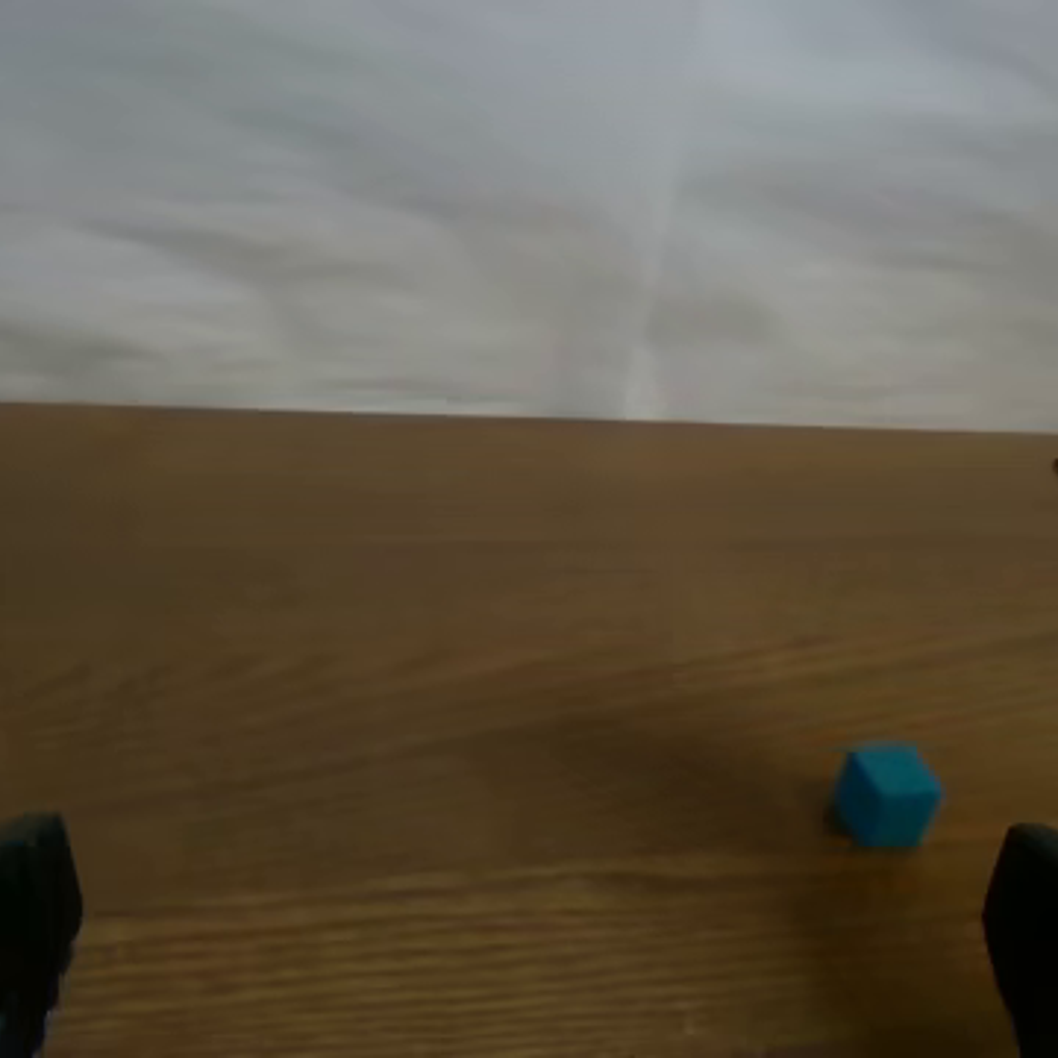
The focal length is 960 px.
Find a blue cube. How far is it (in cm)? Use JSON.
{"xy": [889, 794], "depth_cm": 34.1}
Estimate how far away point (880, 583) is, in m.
0.527
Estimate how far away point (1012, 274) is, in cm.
69.5
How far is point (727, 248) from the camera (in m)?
0.638
